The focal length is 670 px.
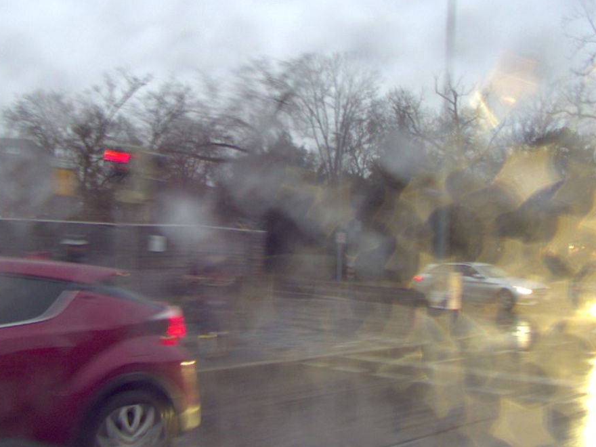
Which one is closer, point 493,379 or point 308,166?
point 493,379

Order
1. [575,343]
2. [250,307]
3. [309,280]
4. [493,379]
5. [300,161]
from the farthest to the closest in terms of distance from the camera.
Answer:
1. [300,161]
2. [309,280]
3. [250,307]
4. [575,343]
5. [493,379]

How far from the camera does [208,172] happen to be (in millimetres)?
22661

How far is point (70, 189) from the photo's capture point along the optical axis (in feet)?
53.5

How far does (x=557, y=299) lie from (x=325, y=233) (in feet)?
90.1

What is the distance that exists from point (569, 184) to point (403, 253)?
9486mm

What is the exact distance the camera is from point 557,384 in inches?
341

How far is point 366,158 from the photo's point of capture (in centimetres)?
4123

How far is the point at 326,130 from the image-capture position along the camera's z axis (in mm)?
80328

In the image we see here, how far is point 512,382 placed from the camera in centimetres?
859

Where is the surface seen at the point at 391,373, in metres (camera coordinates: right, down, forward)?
(1.20, 1.89, 8.91)

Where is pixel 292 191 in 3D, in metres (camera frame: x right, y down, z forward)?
(-0.56, -2.33, 52.08)

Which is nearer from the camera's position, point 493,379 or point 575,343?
point 493,379

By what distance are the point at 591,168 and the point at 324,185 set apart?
2274 centimetres

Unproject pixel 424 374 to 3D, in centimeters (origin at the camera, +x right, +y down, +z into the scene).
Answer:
(161, 188, 884)

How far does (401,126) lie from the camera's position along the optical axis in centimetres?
3961

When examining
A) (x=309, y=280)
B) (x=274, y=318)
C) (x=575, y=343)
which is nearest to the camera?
(x=575, y=343)

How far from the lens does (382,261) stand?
41.5 metres

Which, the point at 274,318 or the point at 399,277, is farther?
the point at 399,277

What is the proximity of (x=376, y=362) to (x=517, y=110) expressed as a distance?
35502mm

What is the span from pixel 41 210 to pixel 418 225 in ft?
89.3

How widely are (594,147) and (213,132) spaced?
26549 millimetres

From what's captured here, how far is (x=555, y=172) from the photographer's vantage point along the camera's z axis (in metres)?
40.6
